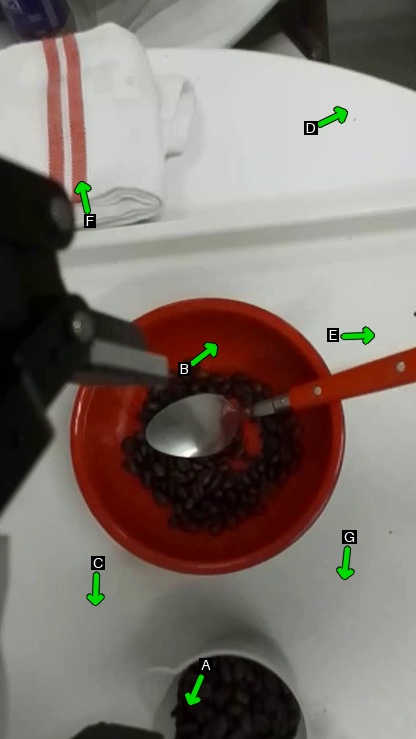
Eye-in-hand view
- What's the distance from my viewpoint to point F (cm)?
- 42.8 cm.
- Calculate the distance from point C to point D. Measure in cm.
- 37.5 cm.
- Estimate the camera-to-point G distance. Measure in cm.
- 38.5 cm.
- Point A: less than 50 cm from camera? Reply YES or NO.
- YES.
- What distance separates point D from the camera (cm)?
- 45.5 cm.
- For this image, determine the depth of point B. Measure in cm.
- 40.5 cm.
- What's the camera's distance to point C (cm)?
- 39.6 cm.
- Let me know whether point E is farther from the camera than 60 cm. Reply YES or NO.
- NO.
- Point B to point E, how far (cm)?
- 10.5 cm.
